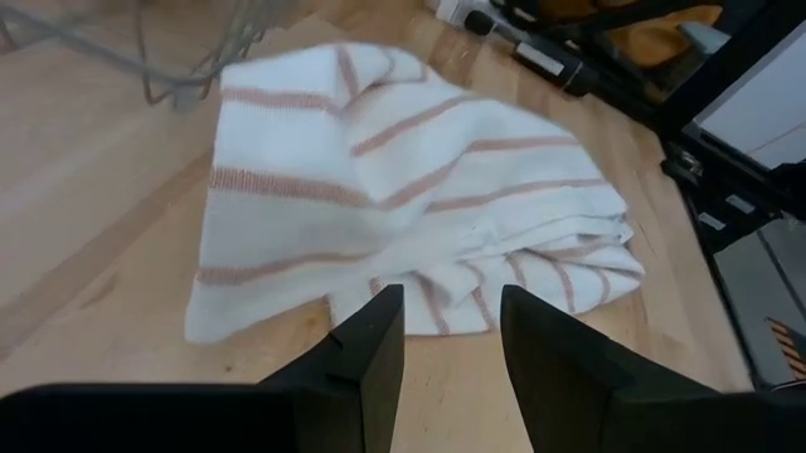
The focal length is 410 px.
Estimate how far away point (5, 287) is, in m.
0.151
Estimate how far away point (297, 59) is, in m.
0.147
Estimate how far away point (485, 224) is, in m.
0.247
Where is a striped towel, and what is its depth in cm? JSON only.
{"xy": [393, 181], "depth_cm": 18.0}
